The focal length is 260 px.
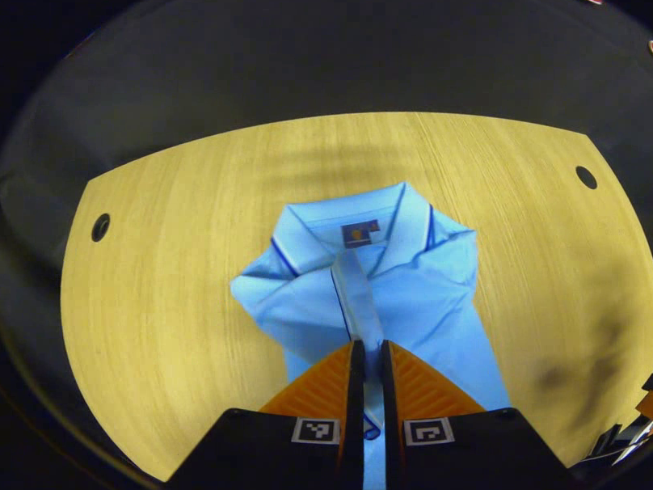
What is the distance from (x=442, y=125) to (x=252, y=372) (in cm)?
45.9

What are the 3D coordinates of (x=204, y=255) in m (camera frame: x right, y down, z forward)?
(-0.151, 0.014, 0.294)

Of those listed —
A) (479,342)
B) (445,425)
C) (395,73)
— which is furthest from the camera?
(395,73)

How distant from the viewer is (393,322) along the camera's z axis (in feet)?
0.736

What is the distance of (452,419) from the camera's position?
59 millimetres

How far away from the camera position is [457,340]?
21.6 centimetres

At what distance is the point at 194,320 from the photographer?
0.265 m

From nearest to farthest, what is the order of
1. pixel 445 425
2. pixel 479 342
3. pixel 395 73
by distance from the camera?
1. pixel 445 425
2. pixel 479 342
3. pixel 395 73

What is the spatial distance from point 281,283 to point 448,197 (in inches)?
8.85

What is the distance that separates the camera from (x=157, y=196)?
1.126ft

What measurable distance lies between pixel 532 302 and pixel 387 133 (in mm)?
325

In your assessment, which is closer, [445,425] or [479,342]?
[445,425]

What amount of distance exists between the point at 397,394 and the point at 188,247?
0.304 meters

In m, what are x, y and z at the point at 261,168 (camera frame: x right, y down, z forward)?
(-0.092, -0.117, 0.333)

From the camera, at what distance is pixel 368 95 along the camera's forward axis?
0.326m

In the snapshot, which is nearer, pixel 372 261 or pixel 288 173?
pixel 372 261

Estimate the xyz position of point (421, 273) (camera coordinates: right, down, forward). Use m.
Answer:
(0.092, 0.032, 0.238)

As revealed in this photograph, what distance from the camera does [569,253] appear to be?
235 mm

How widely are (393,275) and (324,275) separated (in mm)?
66

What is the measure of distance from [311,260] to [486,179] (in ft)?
0.857

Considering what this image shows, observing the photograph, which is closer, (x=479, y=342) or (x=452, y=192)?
(x=479, y=342)

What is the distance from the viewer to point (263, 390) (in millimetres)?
229

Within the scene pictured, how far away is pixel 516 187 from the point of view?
282 mm
